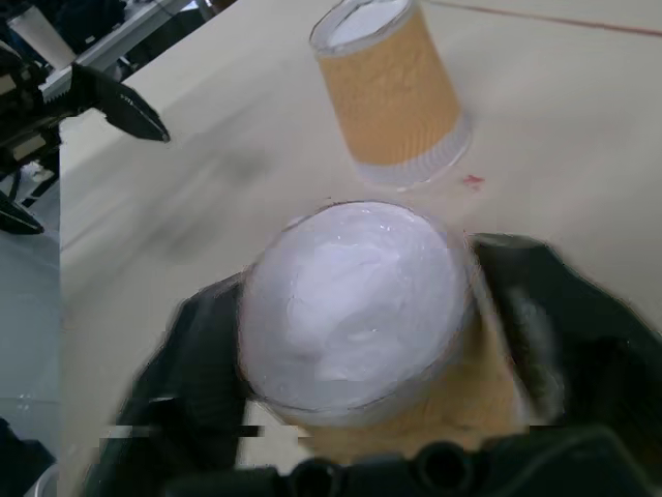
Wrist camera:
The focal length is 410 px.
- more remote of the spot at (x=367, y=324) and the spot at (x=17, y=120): the spot at (x=17, y=120)
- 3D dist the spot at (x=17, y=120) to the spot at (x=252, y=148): 5.5 inches
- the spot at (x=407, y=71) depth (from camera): 7.3 inches
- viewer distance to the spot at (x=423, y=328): 2.9 inches
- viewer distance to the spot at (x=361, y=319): 3.1 inches
